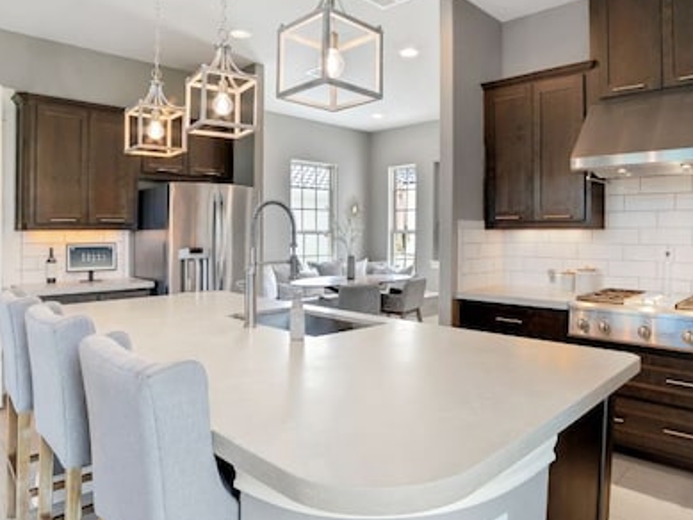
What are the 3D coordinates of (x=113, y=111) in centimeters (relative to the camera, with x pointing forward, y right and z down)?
(479, -202, -131)

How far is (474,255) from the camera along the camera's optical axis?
3897mm

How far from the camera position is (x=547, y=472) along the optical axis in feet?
4.52

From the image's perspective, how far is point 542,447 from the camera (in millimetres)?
1295

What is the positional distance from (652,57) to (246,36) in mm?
3169

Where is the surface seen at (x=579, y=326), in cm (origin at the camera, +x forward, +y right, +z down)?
(305, 141, 40)

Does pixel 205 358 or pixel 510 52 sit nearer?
pixel 205 358

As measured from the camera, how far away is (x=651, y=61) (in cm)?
302

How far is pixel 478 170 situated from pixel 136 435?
3256 millimetres

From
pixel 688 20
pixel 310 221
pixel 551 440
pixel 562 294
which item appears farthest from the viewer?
pixel 310 221

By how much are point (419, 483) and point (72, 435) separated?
51.2 inches

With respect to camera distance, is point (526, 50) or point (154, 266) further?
point (154, 266)

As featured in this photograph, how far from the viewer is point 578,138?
3.32 meters

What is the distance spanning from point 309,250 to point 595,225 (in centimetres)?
589

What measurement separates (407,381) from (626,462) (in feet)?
7.44

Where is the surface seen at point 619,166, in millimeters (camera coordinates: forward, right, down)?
(2995, 1644, -562)

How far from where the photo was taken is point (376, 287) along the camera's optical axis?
5760mm

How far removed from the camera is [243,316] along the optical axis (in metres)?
2.66

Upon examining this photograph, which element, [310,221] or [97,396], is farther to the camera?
[310,221]

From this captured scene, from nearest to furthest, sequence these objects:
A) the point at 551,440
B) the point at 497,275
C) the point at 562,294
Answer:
the point at 551,440 < the point at 562,294 < the point at 497,275

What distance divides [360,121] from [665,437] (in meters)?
6.72

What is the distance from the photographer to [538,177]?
11.8ft

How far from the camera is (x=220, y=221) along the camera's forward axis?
4776 mm
